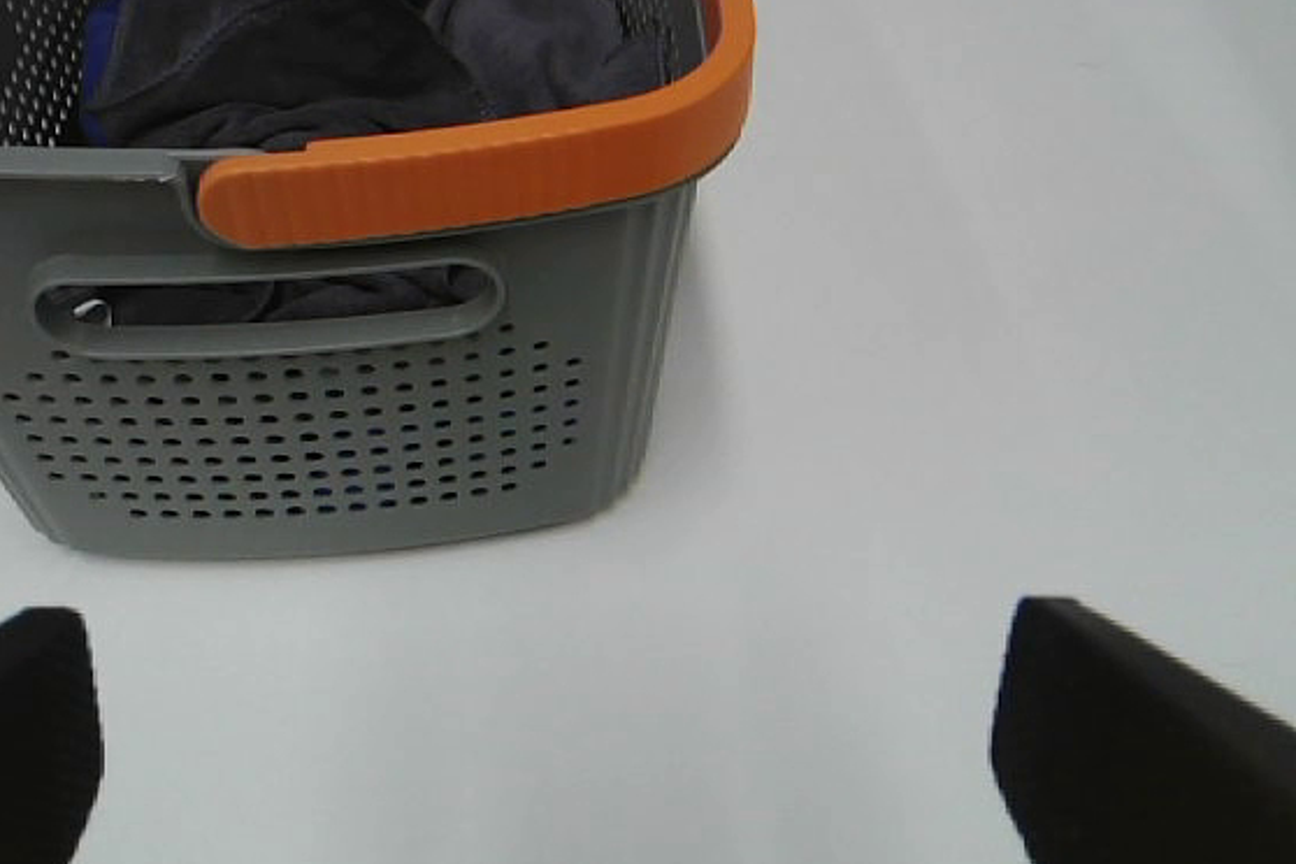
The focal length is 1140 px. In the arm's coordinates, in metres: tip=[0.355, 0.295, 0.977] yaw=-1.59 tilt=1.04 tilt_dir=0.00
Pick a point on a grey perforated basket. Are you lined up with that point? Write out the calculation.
Grey perforated basket: pixel (324, 423)
Spot straight below the gripper: below the picture
Error right in the picture ≈ -0.067 m
Error up in the picture ≈ 0.154 m
Picture right, in the arm's axes = (cos(yaw), sin(yaw)) = (cos(-1.59), sin(-1.59)) = (-0.019, -1.000)
Picture up, in the arm's axes = (-sin(yaw), cos(yaw)) = (1.000, -0.019)
Move = error right × picture right + error up × picture up = -0.067 × (-0.019, -1.000) + 0.154 × (1.000, -0.019) = (0.155, 0.064) m
Target = tip + move = (0.355, 0.295) + (0.155, 0.064) = (0.510, 0.359) m
Distance to move = √(0.155² + 0.064²) = 0.168 m
Lined up (within 0.02 m)? 0.168 ≥ 0.02, so no
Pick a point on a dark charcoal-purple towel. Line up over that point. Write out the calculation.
Dark charcoal-purple towel: pixel (356, 47)
Spot straight below the gripper: below the picture
Error right in the picture ≈ -0.070 m
Error up in the picture ≈ 0.306 m
Picture right, in the arm's axes = (cos(yaw), sin(yaw)) = (cos(-1.59), sin(-1.59)) = (-0.019, -1.000)
Picture up, in the arm's axes = (-sin(yaw), cos(yaw)) = (1.000, -0.019)
Move = error right × picture right + error up × picture up = -0.070 × (-0.019, -1.000) + 0.306 × (1.000, -0.019) = (0.307, 0.064) m
Target = tip + move = (0.355, 0.295) + (0.307, 0.064) = (0.662, 0.359) m
Distance to move = √(0.307² + 0.064²) = 0.314 m
Lined up already (within 0.02 m)? 0.314 ≥ 0.02, so no
